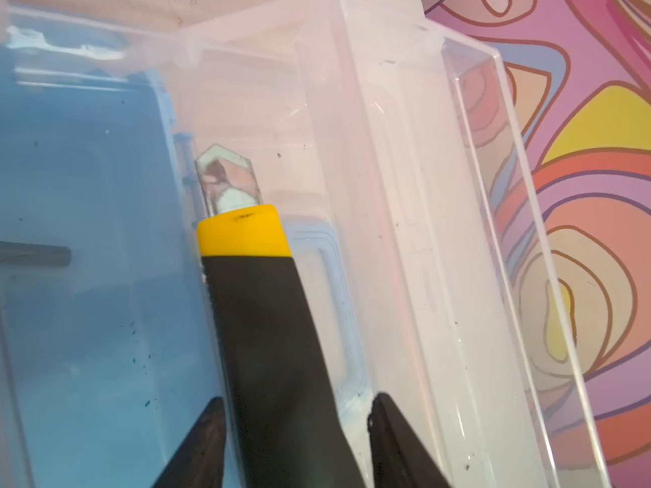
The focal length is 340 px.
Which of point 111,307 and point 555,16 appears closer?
point 111,307

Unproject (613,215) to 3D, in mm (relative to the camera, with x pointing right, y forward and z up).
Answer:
(305, 386, 30)

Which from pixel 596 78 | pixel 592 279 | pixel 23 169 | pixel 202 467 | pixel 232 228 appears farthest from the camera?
pixel 592 279

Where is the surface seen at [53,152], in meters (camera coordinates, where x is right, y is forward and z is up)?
(-0.126, 0.142, 0.039)

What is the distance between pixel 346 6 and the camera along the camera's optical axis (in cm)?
9.3

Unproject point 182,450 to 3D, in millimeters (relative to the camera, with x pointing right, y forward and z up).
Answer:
(-31, 72, -42)

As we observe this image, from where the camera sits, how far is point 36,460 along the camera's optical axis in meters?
0.13

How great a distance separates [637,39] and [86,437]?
1.751 feet

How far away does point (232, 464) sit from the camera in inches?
4.17

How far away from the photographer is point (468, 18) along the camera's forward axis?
0.46 m

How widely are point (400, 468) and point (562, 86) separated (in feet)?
1.52

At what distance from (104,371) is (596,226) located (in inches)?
18.72

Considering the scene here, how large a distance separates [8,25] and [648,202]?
1.620ft

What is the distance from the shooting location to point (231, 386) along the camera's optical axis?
0.10 m

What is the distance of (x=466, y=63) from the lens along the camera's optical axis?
0.16 metres

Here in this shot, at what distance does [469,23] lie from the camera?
457mm

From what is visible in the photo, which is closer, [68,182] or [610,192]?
[68,182]

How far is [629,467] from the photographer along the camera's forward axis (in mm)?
415

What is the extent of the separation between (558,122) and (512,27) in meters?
0.13

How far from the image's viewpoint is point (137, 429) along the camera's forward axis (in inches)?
6.05

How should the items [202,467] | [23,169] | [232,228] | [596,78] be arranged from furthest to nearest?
[596,78] > [23,169] > [232,228] > [202,467]

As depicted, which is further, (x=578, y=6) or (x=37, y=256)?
(x=578, y=6)

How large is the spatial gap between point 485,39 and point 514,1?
45mm
